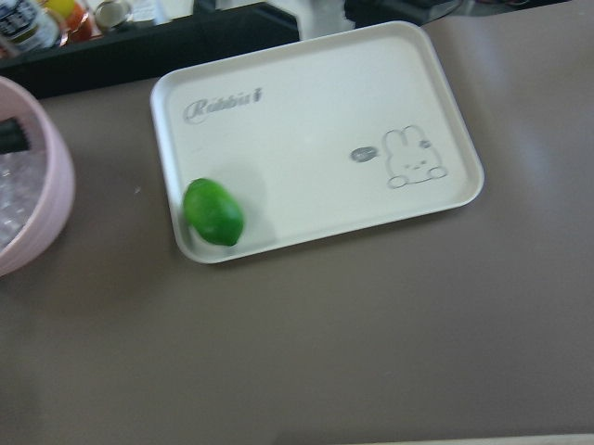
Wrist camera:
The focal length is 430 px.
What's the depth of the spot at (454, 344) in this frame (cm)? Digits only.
38.3
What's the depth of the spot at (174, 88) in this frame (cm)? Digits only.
47.4
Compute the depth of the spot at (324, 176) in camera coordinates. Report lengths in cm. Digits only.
43.5
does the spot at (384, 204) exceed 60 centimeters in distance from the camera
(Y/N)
N
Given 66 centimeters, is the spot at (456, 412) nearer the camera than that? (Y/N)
Y
